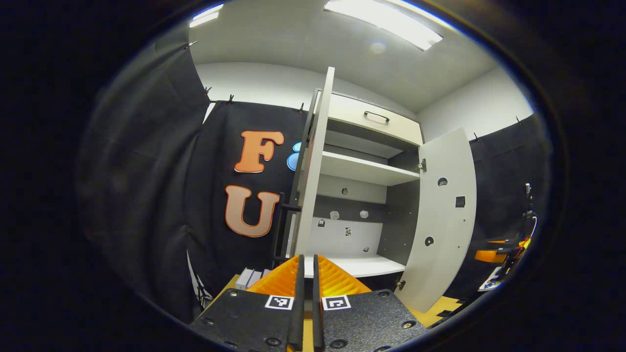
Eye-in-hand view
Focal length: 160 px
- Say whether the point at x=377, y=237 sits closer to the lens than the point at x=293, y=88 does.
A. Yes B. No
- A.
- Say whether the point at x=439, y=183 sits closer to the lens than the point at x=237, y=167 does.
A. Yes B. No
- A.
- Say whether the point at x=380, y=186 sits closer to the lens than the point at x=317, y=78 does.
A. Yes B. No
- A.
